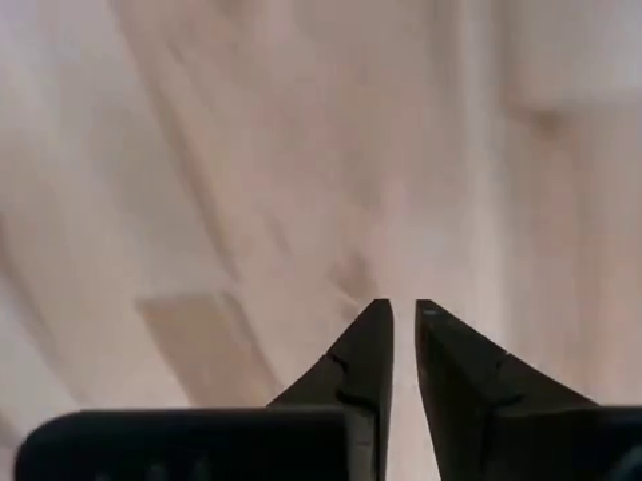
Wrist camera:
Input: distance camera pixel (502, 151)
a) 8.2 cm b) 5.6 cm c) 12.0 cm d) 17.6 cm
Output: c
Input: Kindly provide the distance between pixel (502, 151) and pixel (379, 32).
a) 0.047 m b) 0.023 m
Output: a
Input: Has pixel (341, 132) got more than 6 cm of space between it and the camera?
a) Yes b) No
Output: a
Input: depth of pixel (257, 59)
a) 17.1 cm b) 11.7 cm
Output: b
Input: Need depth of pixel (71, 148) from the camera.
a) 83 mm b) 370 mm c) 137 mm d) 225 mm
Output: c
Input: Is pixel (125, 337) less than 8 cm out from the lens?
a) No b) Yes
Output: a
